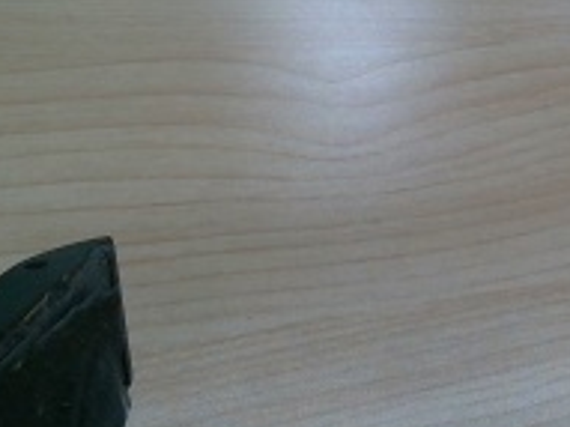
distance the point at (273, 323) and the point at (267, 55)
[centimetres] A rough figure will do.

~9 cm

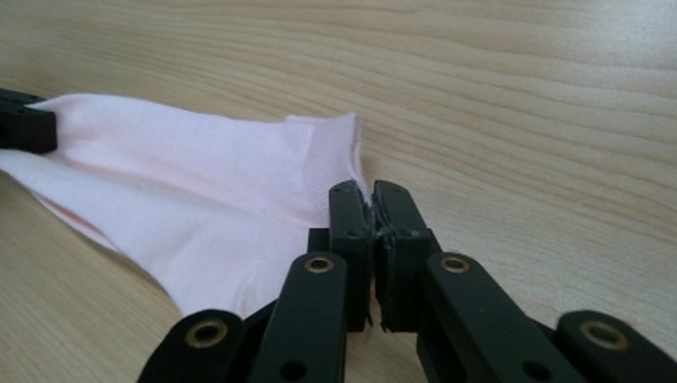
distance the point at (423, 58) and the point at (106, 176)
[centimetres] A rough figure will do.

~16 cm

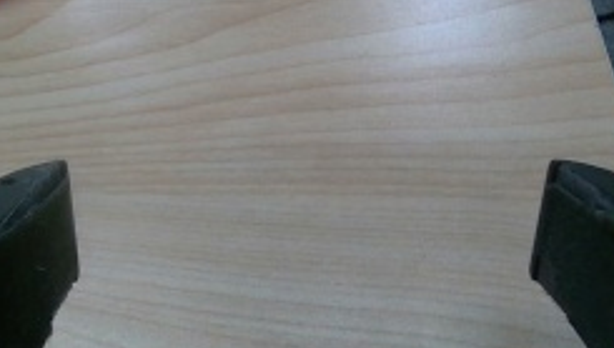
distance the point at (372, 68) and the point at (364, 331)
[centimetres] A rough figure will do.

~8 cm

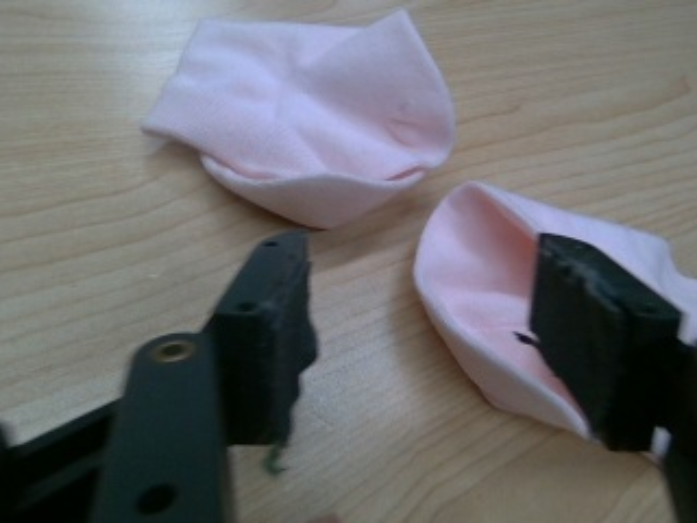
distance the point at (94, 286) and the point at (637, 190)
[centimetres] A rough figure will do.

~21 cm

